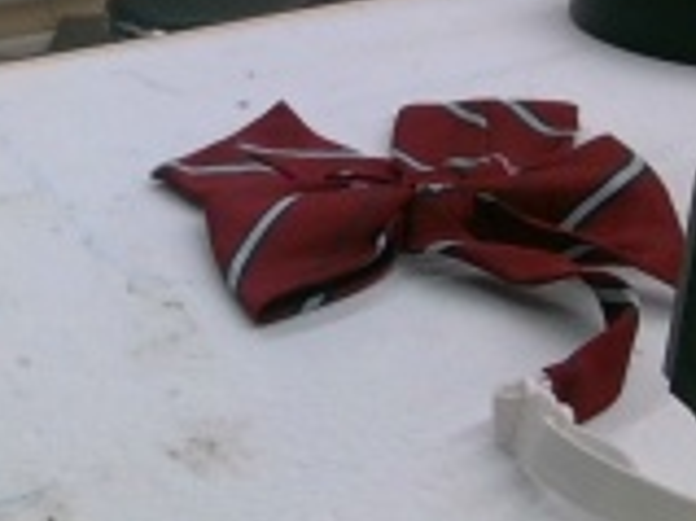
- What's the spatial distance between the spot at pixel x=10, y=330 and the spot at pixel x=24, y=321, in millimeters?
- 5 mm.
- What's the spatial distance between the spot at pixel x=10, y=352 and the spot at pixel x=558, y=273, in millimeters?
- 135 mm.
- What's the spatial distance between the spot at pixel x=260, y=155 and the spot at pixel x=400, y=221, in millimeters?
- 69 mm.
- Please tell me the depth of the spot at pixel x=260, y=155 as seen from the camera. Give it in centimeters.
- 31.3 cm.
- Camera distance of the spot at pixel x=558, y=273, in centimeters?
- 24.4 cm.
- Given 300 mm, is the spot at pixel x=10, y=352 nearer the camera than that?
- Yes.
